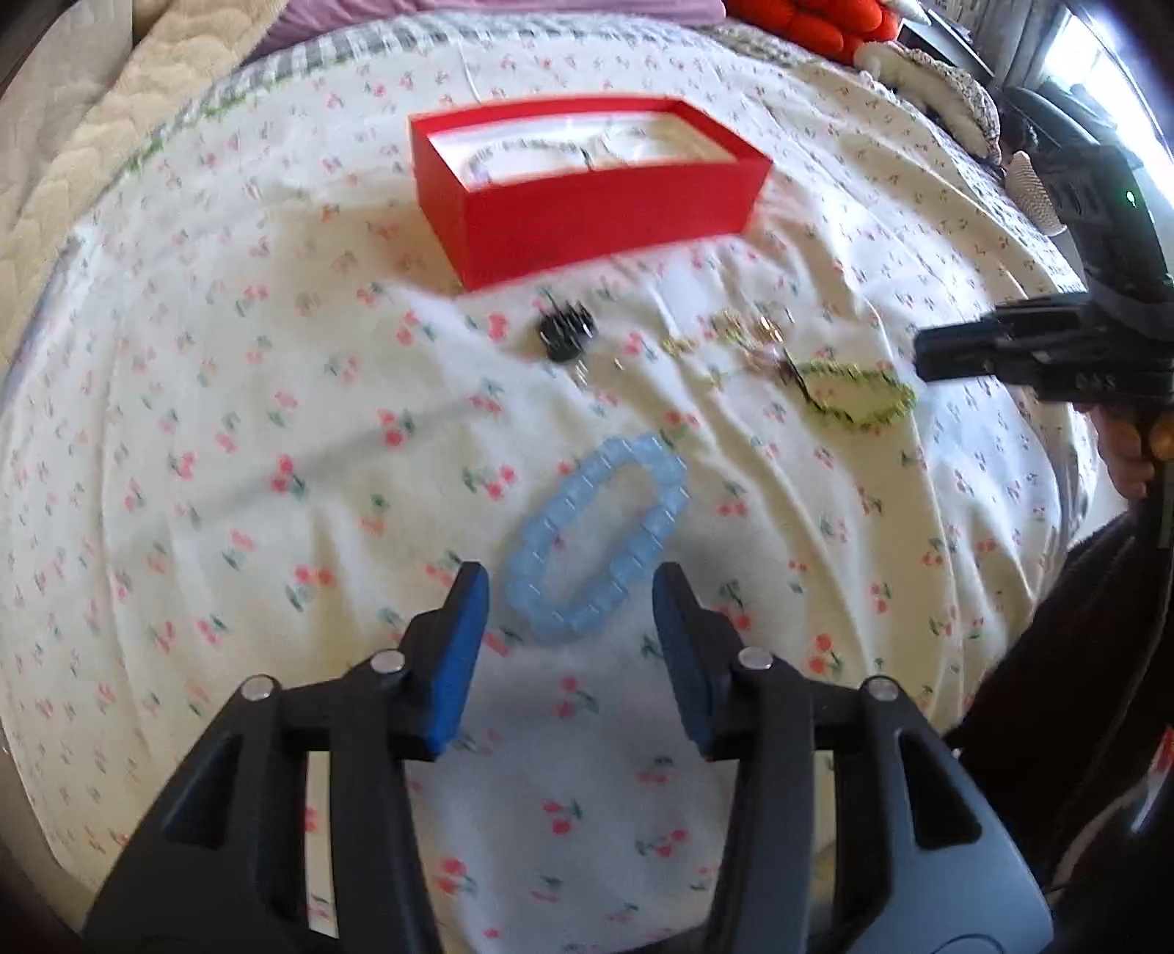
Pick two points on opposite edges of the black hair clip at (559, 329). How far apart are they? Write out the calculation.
Actual span ≈ 2.1 cm
Edges: (539, 323), (587, 339)
Apparent span = √((587 − 539)² + (339 − 323)²) = 51 px
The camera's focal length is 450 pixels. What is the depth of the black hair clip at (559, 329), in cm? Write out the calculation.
Distance from the camera = focal length × actual span ÷ apparent span = 450 × 2.1 ÷ 51 = 18.5 cm
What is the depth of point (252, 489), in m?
0.142
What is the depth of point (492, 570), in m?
0.142
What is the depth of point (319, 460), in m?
0.150
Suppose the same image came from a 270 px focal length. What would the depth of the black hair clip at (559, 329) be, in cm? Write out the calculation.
Distance from the camera = focal length × actual span ÷ apparent span = 270 × 2.1 ÷ 51 = 11.1 cm
